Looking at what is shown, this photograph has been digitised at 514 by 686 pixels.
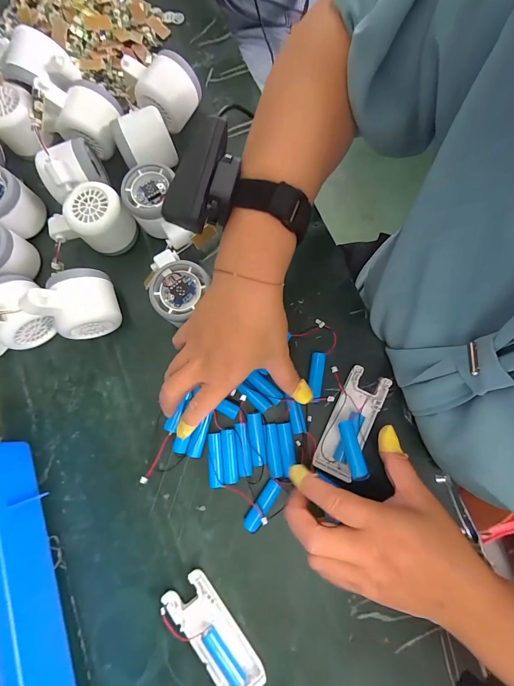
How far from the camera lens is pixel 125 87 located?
1.225 ft

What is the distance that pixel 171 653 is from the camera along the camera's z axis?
0.272m

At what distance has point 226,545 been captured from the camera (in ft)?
0.955

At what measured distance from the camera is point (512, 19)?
5.75 inches

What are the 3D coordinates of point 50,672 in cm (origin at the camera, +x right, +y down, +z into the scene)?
(-17.5, 27.9, 25.9)

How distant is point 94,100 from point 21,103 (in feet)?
0.270

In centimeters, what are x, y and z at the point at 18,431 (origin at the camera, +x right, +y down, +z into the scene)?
(-24.8, 9.2, 31.8)

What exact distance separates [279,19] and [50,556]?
0.872 meters

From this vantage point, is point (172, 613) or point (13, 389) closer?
point (172, 613)

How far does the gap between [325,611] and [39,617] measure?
0.836 feet

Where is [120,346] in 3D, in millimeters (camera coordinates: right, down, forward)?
(-148, 4, 331)

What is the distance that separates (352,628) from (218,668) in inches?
4.83

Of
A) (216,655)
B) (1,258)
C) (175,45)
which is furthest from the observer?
(175,45)

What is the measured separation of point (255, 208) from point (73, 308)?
19.5 cm

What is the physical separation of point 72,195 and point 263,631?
452 mm

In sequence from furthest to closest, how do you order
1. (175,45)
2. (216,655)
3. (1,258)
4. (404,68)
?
1. (175,45)
2. (1,258)
3. (216,655)
4. (404,68)

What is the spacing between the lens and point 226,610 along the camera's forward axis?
0.279 metres

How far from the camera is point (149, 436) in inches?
12.31

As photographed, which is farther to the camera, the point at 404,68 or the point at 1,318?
the point at 1,318

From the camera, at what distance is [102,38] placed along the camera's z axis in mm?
374

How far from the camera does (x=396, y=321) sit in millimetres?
272

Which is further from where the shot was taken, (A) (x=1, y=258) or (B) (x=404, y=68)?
(A) (x=1, y=258)

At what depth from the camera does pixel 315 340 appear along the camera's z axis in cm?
32.5
